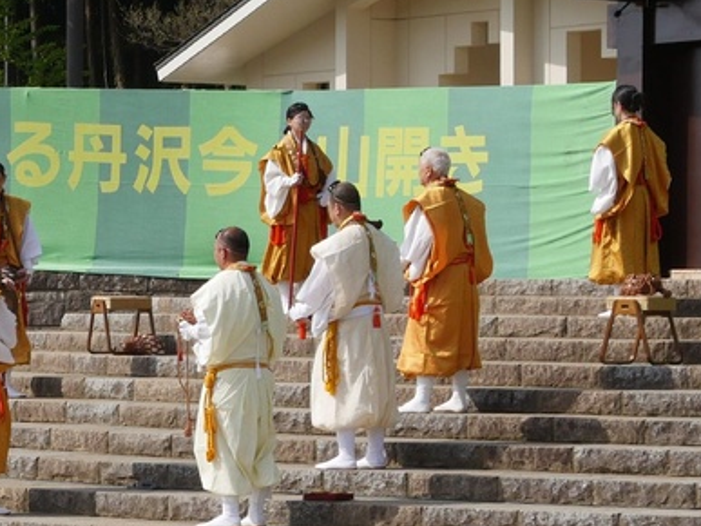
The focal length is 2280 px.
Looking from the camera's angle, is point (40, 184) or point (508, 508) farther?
point (40, 184)

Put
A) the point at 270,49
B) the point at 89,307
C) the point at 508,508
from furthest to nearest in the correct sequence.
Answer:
the point at 270,49
the point at 89,307
the point at 508,508

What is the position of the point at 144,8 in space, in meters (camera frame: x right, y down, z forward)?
(-3.96, -4.89, 43.64)

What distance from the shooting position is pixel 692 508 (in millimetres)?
13724

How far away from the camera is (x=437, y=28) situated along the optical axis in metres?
25.8

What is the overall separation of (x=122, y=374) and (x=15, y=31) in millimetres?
25217

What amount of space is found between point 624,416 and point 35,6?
33.8 m

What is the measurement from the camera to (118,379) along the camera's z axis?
1750 cm

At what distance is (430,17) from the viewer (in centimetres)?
2584

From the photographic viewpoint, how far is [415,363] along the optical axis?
15.7 m

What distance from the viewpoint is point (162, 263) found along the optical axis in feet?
68.6

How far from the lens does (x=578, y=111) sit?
65.3 ft

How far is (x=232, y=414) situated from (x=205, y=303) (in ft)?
2.39

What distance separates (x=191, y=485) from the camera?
15.2 meters

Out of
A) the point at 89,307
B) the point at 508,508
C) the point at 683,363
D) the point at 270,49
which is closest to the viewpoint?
the point at 508,508

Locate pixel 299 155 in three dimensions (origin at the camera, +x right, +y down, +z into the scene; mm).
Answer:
(-410, -872, 18438)

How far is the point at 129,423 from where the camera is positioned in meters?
16.9

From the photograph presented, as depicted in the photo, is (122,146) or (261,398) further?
(122,146)

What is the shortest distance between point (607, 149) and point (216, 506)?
4.58m

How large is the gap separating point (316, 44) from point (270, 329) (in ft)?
41.8

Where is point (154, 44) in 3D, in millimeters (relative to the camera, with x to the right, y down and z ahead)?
(-3590, -4012, 41718)

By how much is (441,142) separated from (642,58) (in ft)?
6.37

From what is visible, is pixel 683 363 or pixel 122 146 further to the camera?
pixel 122 146
